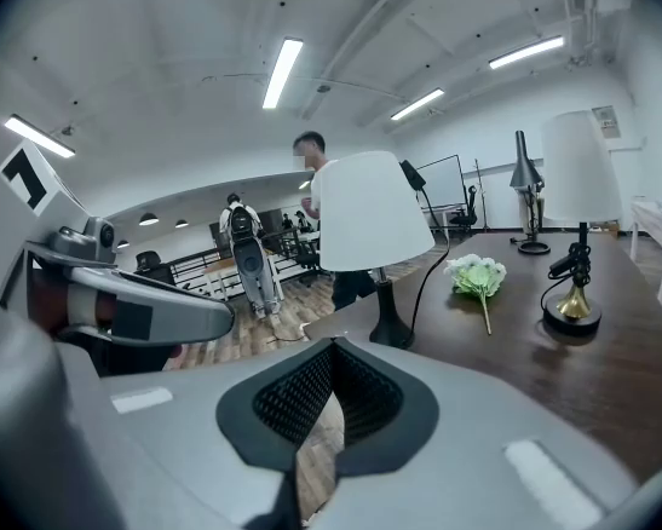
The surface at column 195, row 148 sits 2.5 m from the camera.
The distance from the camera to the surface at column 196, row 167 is 2.6 m.
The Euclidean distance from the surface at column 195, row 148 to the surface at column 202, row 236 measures 2.2 m.
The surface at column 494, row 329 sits 0.3 m from the camera.
